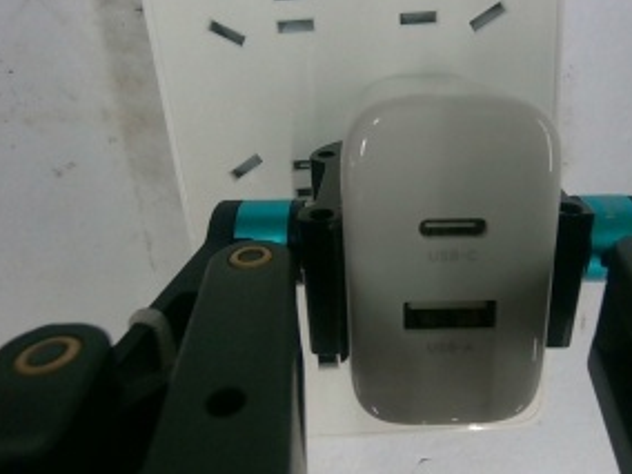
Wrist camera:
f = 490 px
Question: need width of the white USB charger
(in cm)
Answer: 2.9

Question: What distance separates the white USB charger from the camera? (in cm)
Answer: 6.8

